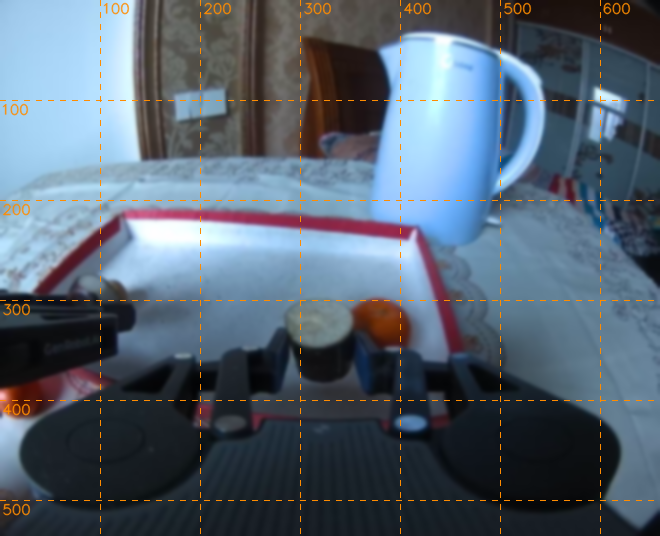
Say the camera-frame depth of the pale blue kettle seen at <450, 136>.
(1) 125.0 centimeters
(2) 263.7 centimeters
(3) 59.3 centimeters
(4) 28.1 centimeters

4

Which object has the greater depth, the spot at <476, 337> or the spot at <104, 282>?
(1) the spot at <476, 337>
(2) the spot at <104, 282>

1

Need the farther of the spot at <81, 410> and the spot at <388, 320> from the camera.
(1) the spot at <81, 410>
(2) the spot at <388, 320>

2

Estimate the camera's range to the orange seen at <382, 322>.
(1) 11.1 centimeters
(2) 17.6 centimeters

2

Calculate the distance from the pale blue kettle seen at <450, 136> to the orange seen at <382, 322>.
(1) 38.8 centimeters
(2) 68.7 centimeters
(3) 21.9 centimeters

3

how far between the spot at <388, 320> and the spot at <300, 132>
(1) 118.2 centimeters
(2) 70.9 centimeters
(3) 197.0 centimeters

1

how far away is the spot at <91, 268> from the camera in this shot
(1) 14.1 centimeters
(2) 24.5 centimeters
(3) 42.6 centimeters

2

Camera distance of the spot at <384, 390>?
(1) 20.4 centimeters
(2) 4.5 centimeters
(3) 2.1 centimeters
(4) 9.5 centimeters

4

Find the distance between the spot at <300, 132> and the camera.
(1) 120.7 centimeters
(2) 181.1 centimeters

1

